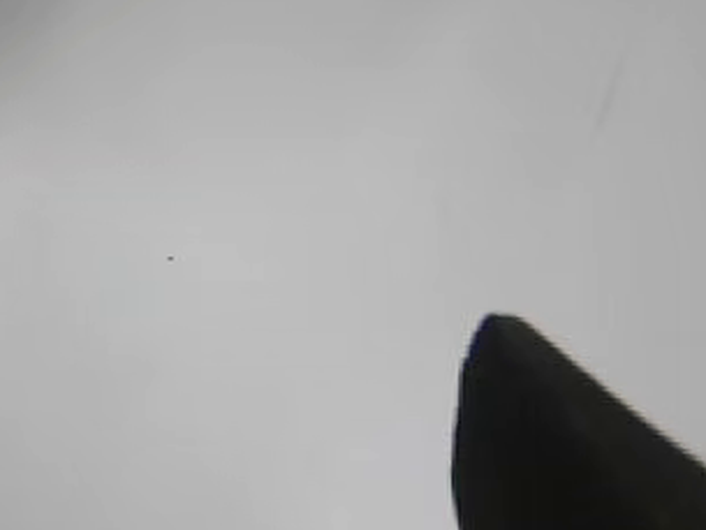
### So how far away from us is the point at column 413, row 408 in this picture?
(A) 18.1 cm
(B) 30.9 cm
B

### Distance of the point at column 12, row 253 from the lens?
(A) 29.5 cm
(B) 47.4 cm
A

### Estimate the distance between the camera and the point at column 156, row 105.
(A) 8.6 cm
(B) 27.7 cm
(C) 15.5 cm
B

